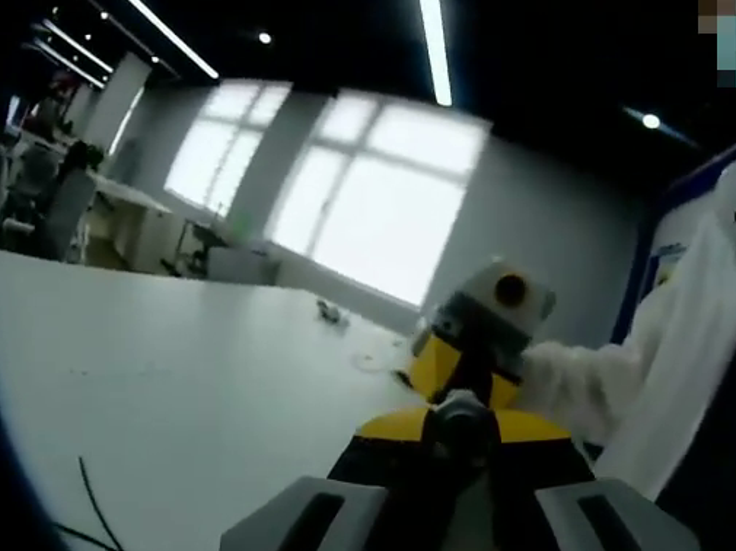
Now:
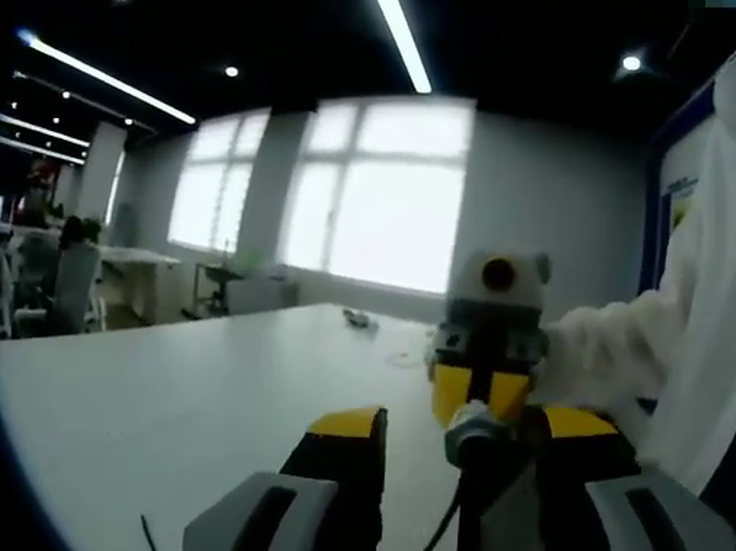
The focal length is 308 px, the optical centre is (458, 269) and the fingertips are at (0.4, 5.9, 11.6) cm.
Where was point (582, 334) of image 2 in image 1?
[547, 368]
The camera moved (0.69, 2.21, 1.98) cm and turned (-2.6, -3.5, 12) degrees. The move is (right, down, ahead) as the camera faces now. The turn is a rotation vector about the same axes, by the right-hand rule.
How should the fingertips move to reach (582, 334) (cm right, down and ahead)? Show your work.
Same point in image 1: (547, 368)
Lens distortion: too large to triangulate
Depth: about 33.6 cm
Right of the camera: about 14.6 cm
Down from the camera: about 7.7 cm
Offset = (right, down, depth) - fingertips = (14.6, 7.7, 33.6) - (0.4, 5.9, 11.6) = (14.2, 1.8, 22.0) cm
Would closing now pinch that exact spot? no
